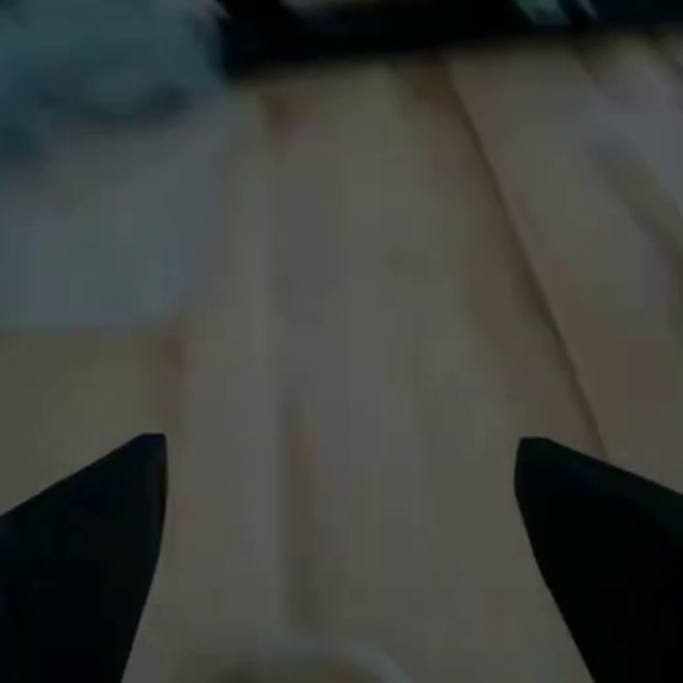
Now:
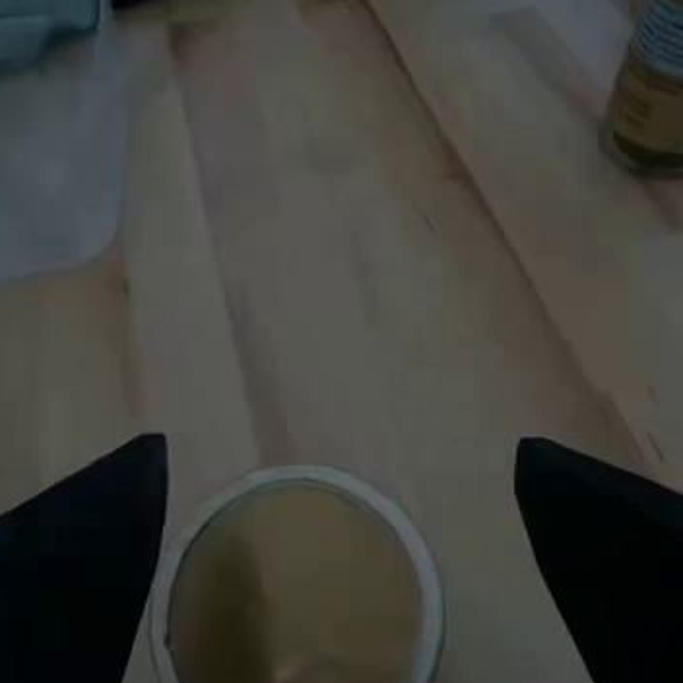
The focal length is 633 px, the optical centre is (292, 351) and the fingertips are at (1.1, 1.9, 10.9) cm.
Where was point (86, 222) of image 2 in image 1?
[154, 284]
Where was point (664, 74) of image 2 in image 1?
out of view
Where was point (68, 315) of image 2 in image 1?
[119, 372]
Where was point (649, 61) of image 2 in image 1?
out of view
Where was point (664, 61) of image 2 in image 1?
out of view
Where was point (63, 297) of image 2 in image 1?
[119, 351]
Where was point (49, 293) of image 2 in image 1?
[105, 347]
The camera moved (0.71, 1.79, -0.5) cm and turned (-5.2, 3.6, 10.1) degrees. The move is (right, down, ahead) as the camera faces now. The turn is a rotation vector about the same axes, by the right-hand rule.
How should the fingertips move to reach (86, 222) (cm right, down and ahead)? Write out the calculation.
Same point in image 1: (154, 284)
Lens distortion: small
Without the rotation = (154, 284) rotated by (5.2, -3.6, -10.1) degrees = (95, 254)
Disparity in y = 254 - 222 = 32 px
Pixels from centre = 254 - 351 = -97 px
Depth = (focal length * move down - pixels from centre * move ahead) / disparity = (633 * 1.79 - (-97) * (-0.5)) / 32 = (1133.07 - 48.5) / 32 = 1084.57 / 32 = 33.9 cm
Right of the camera = (x - centre x) * depth / focal length = (86 - 292) * 33.9 / 633 = -11.0 cm
Down from the camera = (y - centre y) * depth / focal length = (222 - 351) * 33.9 / 633 = -6.9 cm
From the fingertips = (right, down, depth) - fingertips = (-11.0, -6.9, 33.9) - (1.1, 1.9, 10.9) = (-12.1, -8.8, 23.0) cm
Between the fingers? no
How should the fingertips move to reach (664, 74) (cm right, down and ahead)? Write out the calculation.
Same point in image 1: out of view, so can't triangulate
Depth by eye: about 27.2 cm
Right of the camera: about 16.2 cm
Down from the camera: about -12.0 cm
From the fingertips = (right, down, depth) - fingertips = (16.2, -12.0, 27.2) - (1.1, 1.9, 10.9) = (15.1, -13.9, 16.3) cm
Between the fingers? no
